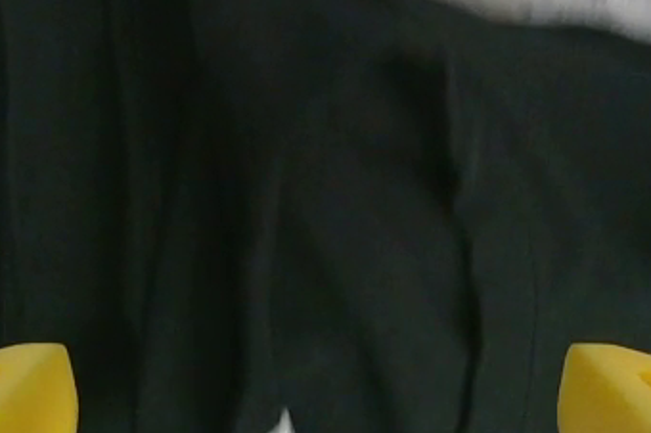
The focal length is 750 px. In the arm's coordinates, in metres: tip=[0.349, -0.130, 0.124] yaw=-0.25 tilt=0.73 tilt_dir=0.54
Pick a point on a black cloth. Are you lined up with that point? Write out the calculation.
Black cloth: pixel (255, 175)
Where the gripper would land, going straight down: (97, 273)
Gap right in the image ≈ 0.030 m
Gap up in the image ≈ 0.022 m
Image right, in the arm's axes = (cos(yaw), sin(yaw)) = (cos(-0.25), sin(-0.25)) = (0.969, -0.247)
Image up, in the arm's axes = (-sin(yaw), cos(yaw)) = (0.247, 0.969)
Move = gap right × image right + gap up × image up = 0.030 × (0.969, -0.247) + 0.022 × (0.247, 0.969) = (0.035, 0.014) m
New position = tip + move = (0.349, -0.130) + (0.035, 0.014) = (0.384, -0.116) m
Distance to move = √(0.035² + 0.014²) = 0.038 m
Lined up (within 0.02 m)? 0.038 ≥ 0.02, so no
